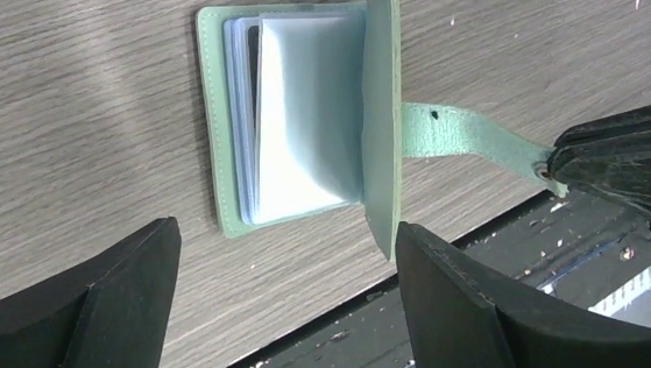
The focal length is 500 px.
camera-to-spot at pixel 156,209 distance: 224 millimeters
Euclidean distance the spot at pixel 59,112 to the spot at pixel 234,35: 78 millimeters
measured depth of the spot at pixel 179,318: 243 millimeters
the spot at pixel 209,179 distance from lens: 233 millimeters
